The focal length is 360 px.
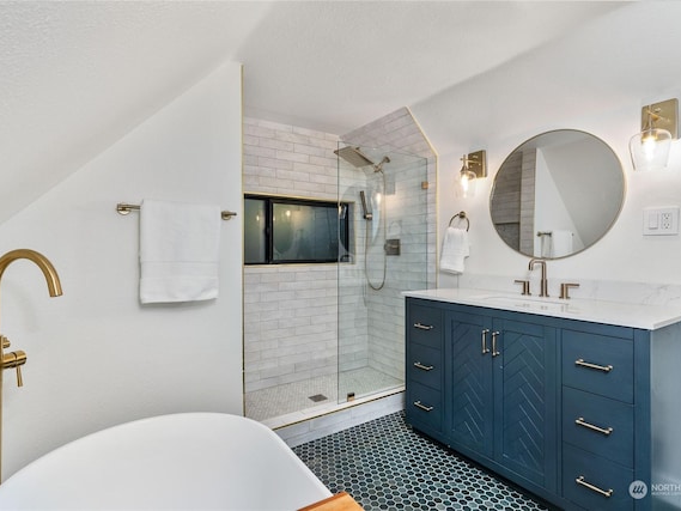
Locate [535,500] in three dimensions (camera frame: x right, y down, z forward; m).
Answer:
(0.96, 1.22, 1.80)

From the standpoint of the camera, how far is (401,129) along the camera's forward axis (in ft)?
9.58

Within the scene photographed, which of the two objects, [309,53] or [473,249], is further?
[473,249]

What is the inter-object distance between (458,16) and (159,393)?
2228 mm

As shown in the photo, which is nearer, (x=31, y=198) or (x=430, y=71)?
(x=31, y=198)

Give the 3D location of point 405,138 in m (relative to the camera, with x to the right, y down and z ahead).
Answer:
(0.53, -0.97, 2.99)

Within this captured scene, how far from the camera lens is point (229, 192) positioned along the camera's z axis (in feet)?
6.21

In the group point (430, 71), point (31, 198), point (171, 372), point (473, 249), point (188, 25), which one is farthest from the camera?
point (473, 249)

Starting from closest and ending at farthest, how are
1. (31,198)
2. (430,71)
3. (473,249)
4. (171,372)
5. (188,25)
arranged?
(188,25) < (31,198) < (171,372) < (430,71) < (473,249)

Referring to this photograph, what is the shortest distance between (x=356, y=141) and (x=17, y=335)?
105 inches

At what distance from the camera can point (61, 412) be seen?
1.48 m

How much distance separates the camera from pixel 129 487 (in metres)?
1.29

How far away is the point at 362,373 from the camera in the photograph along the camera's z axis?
116 inches

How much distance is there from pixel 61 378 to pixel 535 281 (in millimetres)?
2596

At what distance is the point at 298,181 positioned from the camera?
316 centimetres

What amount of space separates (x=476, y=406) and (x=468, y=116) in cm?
188

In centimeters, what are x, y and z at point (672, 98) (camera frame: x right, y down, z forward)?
(161, -76, 178)

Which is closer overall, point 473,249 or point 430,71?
point 430,71

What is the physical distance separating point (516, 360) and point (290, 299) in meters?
1.86

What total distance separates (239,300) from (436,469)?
1.46 metres

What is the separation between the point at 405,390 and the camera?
8.75 feet

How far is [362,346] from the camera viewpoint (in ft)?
10.0

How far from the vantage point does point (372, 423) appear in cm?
259
